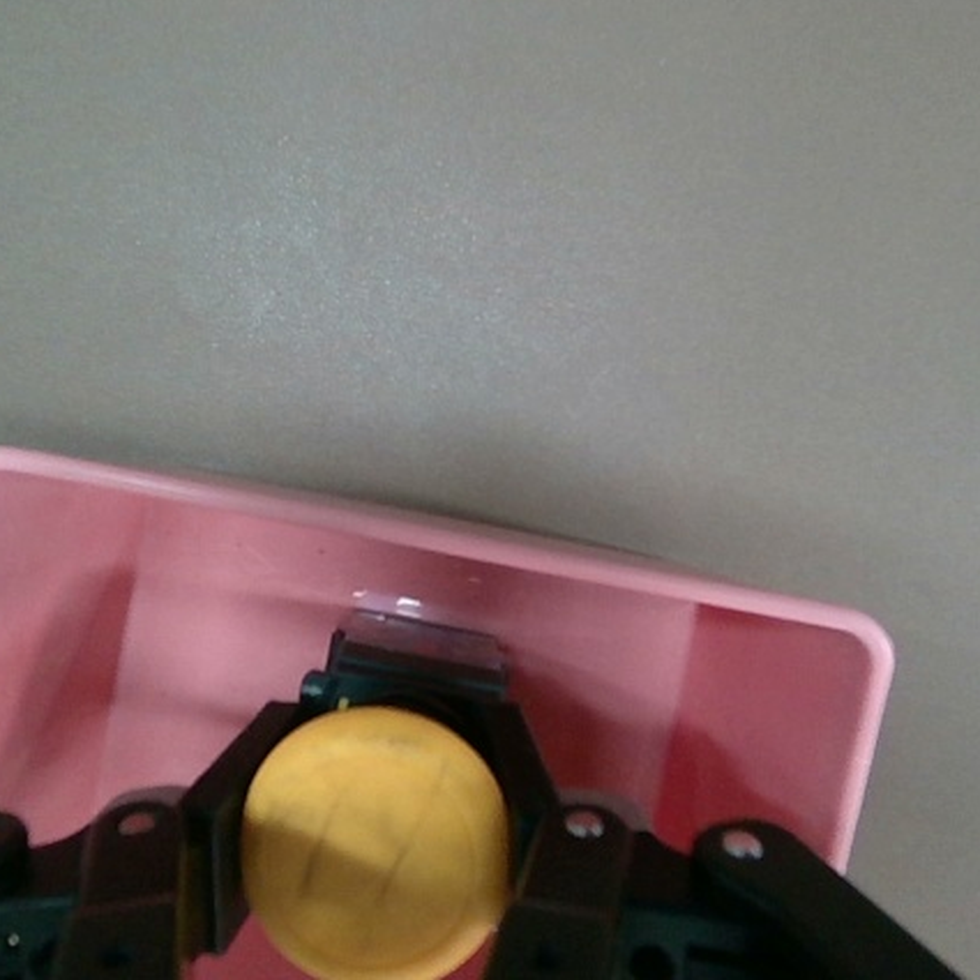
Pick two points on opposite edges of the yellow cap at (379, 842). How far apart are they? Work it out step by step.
Actual span ≈ 3.7 cm
Edge pixels: (243, 842), (508, 842)
Span in pixels = 508 − 243 = 265 px
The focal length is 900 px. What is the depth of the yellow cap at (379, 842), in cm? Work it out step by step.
Distance from the camera = focal length × actual span ÷ span in pixels = 900 × 3.7 ÷ 265 = 12.6 cm
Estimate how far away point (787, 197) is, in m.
0.201
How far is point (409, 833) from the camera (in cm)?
12.2
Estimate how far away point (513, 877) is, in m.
0.126
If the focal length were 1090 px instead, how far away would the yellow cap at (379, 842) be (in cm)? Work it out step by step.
Distance from the camera = focal length × actual span ÷ span in pixels = 1090 × 3.7 ÷ 265 = 15.2 cm
